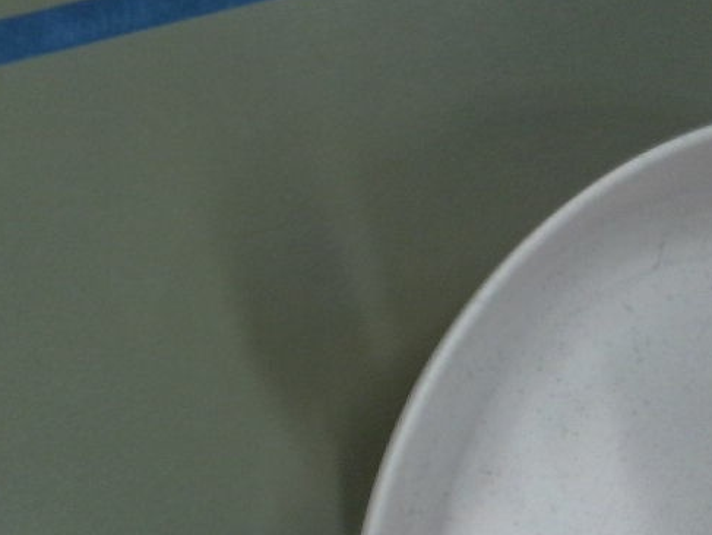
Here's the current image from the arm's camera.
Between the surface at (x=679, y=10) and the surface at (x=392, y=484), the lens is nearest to the surface at (x=392, y=484).
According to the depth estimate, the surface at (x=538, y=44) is 18.2 centimeters from the camera.
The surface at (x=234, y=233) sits 16.6 centimeters from the camera.
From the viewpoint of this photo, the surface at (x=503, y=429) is 17.5 centimeters away.
